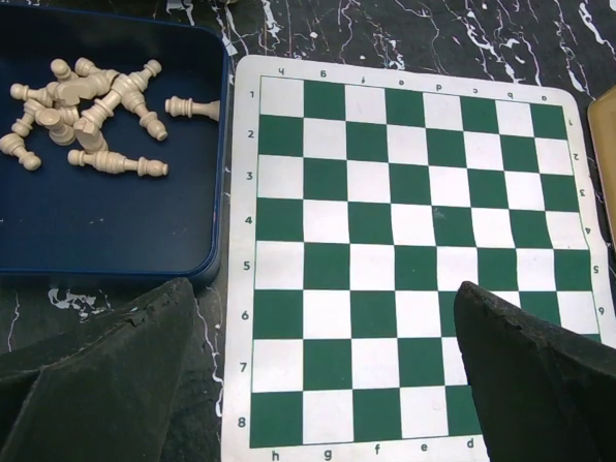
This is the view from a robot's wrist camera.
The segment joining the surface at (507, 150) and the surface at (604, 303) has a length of six inches.
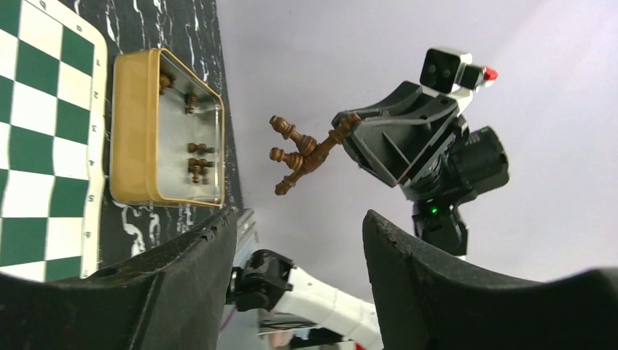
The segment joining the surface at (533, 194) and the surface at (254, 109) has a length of twenty-six inches.
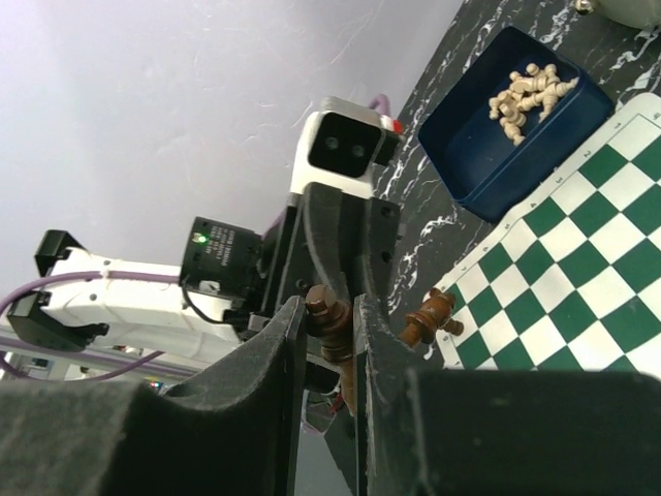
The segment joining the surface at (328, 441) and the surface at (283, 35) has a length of twenty-five inches.
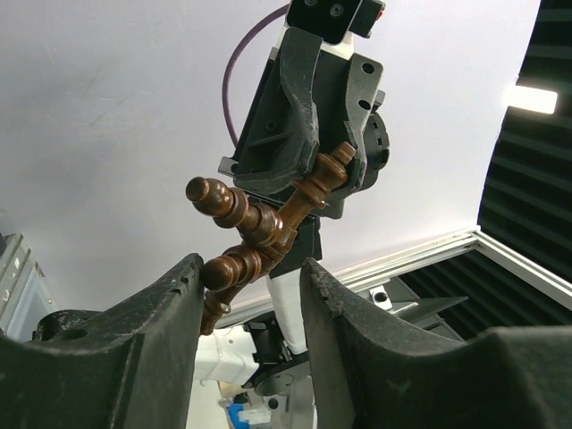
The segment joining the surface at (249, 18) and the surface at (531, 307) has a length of one hundred twenty-three inches.
